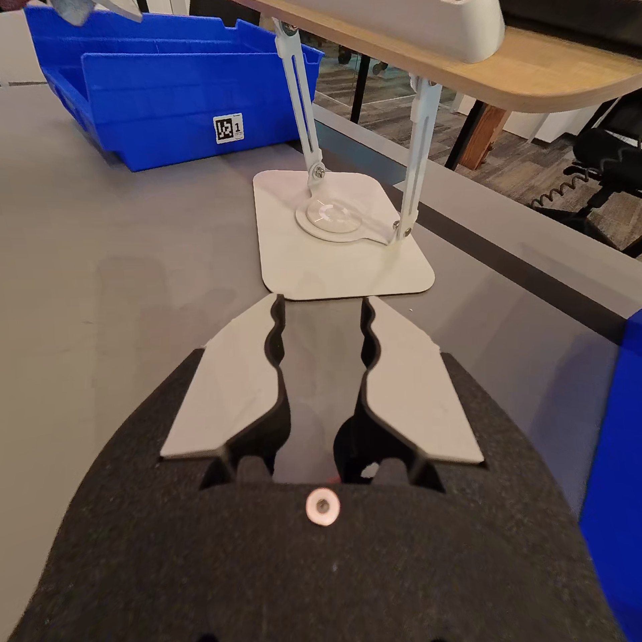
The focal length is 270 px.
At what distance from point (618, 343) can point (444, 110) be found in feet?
13.687

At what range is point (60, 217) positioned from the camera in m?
0.257

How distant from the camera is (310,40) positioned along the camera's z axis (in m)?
4.641

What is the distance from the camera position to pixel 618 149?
1201mm

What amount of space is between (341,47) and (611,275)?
555.9 centimetres

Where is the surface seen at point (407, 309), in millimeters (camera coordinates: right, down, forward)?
(77, -10, 240)

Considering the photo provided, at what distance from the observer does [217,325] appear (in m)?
0.206

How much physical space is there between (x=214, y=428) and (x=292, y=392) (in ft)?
0.387

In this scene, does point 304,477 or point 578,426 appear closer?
point 304,477

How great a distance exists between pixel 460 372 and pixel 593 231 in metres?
2.163

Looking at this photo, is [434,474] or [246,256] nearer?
[434,474]

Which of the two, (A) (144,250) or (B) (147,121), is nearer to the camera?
(A) (144,250)

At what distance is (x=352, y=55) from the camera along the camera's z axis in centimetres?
418.3

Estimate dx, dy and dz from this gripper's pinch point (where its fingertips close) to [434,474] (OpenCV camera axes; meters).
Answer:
(0.024, 0.044, -0.084)

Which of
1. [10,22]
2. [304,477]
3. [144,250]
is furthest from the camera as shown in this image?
[10,22]

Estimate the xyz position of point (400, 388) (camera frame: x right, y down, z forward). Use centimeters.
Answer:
(2.3, 2.0, 7.8)

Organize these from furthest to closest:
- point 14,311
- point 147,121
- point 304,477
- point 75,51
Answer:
point 75,51, point 147,121, point 14,311, point 304,477

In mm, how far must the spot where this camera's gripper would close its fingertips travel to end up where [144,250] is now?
197

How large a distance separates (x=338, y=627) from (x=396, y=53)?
0.683 ft

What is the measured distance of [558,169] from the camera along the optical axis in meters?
2.558

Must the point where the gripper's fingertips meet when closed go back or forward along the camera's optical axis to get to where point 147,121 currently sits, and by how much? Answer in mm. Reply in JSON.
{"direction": "forward", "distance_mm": 147}

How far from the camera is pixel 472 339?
0.752 feet

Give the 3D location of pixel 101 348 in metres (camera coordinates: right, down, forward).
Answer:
(-0.149, 0.019, 0.183)

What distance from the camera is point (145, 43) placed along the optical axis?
15.13 inches

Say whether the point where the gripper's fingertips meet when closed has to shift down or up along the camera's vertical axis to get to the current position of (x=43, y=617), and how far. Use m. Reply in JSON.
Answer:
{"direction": "down", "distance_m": 0.055}

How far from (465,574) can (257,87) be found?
17.83 inches

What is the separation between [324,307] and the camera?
0.230 metres
